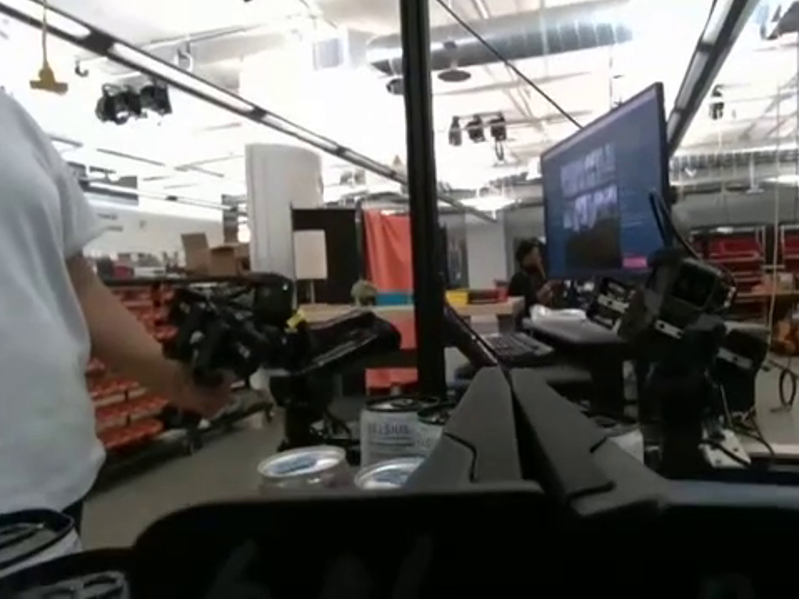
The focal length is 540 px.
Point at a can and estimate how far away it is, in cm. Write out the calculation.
Position in the image: (307, 468)
Endpoints: (259, 473), (346, 464)
Size in the image = √((346 − 259)² + (473 − 464)²) = 87 px
True size ≈ 5.1 cm
Distance = focal length × true size / size in the image = 540 × 5.1 / 87 = 31.7 cm
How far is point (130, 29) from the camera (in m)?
3.575
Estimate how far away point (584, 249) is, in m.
1.642
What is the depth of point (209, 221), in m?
5.153
